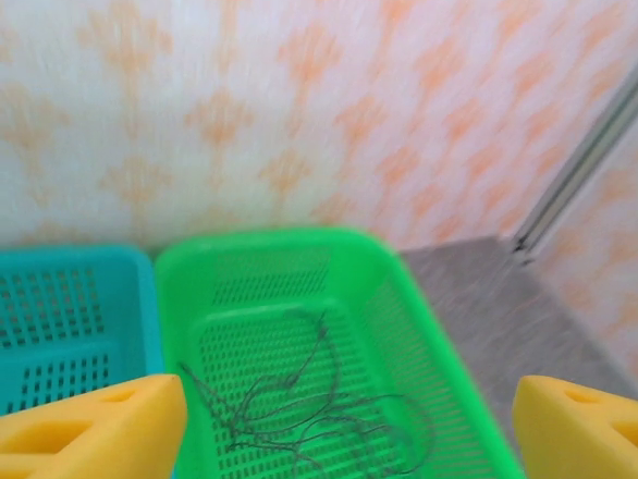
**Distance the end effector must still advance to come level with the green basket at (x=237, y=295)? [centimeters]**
Moving straight along its axis, the tool tip reaches the level of the green basket at (x=237, y=295) after 33.2cm.

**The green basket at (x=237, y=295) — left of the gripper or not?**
Yes.

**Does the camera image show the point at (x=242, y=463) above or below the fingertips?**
In the camera image, the point at (x=242, y=463) is below the fingertips.

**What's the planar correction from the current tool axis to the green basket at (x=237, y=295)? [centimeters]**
To line the gripper up with the green basket at (x=237, y=295) in its own frame, it should move 12.4cm to the left and 19.5cm down.

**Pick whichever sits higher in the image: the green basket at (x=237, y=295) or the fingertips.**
The green basket at (x=237, y=295) is higher in the image.

